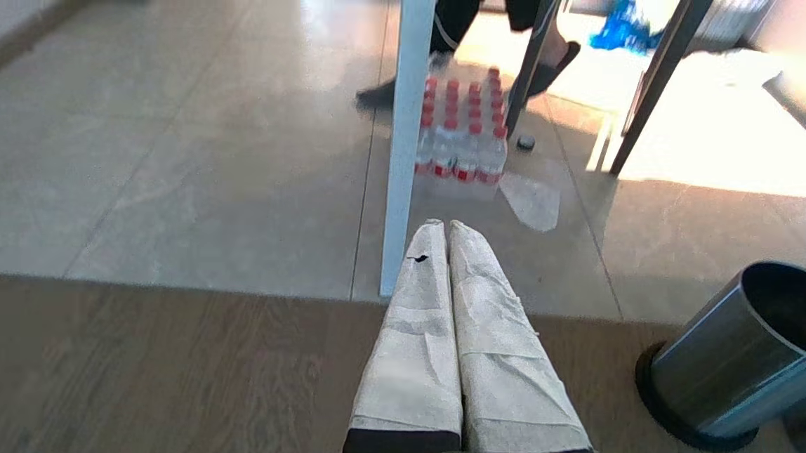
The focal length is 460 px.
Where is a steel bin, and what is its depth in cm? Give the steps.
Position in the image: (746, 350)
Endpoints: (722, 291), (786, 412)
Span in the image = √((786 - 722)² + (412 - 291)²) = 137 px
Physical span ≈ 21.5 cm
Depth = focal length · physical span / span in the image = 460 · 21.5 / 137 = 72.2 cm
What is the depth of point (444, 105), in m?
1.16
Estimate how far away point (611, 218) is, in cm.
124.5
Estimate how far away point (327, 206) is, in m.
1.17
